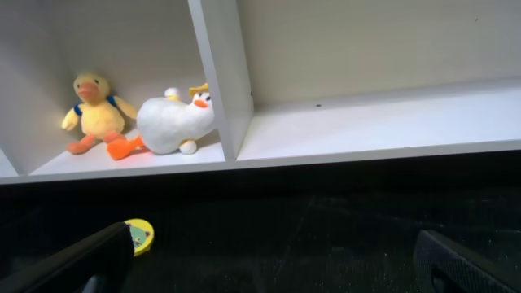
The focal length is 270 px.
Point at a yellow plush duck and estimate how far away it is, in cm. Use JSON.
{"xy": [102, 118], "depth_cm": 42.6}
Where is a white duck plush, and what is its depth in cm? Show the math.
Pixel: (174, 122)
Edge pixels: (156, 98), (163, 153)
Span in the image = sqrt((163 - 156)^2 + (153 - 98)^2) = 55 px
Real span ≈ 7.4 cm
Distance = focal length * real span / span in the image = 270 * 7.4 / 55 = 36.3 cm
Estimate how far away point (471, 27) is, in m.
0.41
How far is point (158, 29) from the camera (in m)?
0.42
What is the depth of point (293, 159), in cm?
31.2
